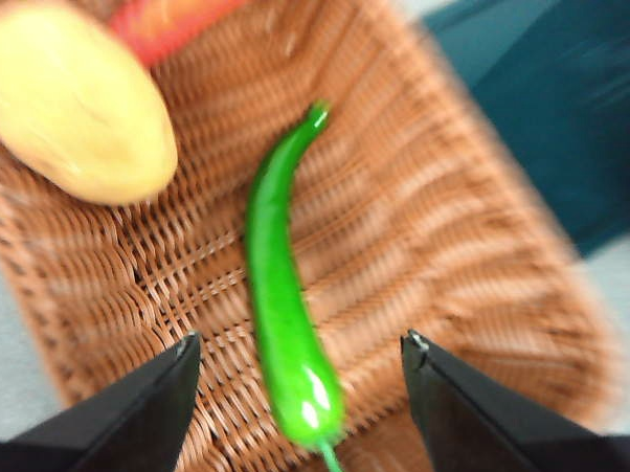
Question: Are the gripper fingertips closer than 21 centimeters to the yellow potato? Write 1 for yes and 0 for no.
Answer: 1

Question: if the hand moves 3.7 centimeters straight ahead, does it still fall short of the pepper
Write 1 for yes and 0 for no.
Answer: 1

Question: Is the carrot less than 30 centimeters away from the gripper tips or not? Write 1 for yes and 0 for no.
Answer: 1

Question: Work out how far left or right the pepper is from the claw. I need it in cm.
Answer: 0.9 centimeters left.

